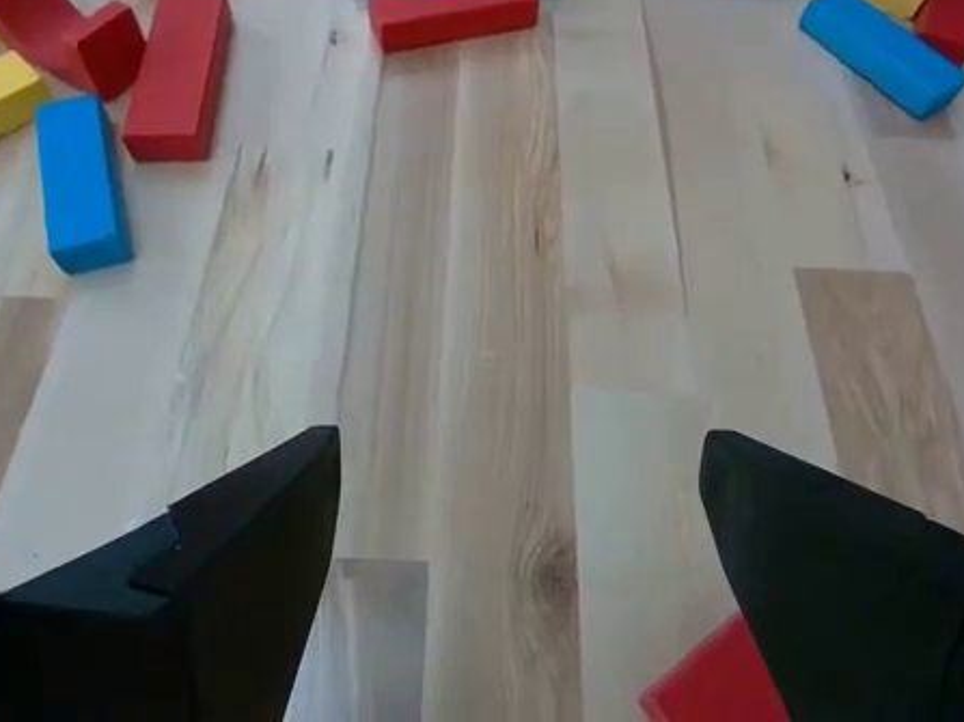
**Question:** Compared with the blue block at (848, 24), is the red oblong block at (177, 93) on the right or the left in the picture?
**Answer:** Left.

**Question:** Is the blue block at (848, 24) narrow enough relative to a 0.016 metres gripper opening? Answer yes or no.
**Answer:** No.

